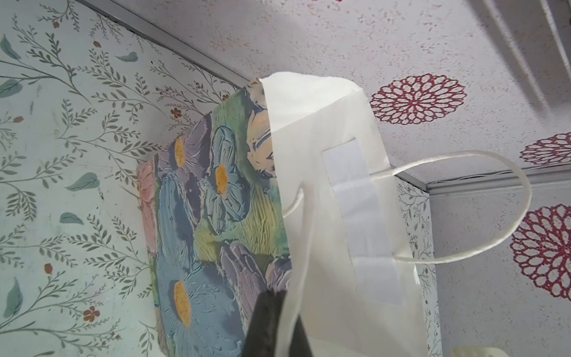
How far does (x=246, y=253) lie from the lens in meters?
0.149

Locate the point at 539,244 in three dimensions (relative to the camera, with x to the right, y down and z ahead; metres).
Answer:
(0.635, 0.152, 0.709)

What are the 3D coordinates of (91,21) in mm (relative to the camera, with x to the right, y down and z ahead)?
(-251, -190, 326)

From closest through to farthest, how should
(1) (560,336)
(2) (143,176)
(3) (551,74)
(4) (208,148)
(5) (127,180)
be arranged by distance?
(4) (208,148), (2) (143,176), (5) (127,180), (3) (551,74), (1) (560,336)

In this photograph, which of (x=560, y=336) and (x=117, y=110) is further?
(x=560, y=336)

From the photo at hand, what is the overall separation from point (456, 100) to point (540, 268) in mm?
504

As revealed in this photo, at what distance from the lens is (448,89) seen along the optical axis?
475 millimetres

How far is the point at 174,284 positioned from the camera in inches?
9.94

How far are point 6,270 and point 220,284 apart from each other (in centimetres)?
24.0

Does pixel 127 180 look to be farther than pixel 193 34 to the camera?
No

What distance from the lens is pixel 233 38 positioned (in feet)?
1.346

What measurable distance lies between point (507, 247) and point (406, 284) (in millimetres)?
743

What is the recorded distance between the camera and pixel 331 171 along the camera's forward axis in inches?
9.31

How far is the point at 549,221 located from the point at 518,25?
57.7 cm

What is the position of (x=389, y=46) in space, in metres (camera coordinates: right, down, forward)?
(0.157, -0.189, 0.397)

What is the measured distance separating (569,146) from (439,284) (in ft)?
1.581

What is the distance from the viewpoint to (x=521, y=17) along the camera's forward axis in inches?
13.13

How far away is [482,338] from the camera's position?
0.779 m

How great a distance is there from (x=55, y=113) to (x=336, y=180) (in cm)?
31.7

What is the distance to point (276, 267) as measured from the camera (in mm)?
128

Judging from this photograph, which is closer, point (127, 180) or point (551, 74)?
point (127, 180)

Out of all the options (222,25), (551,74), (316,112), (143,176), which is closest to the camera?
(316,112)

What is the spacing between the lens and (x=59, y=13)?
1.001ft
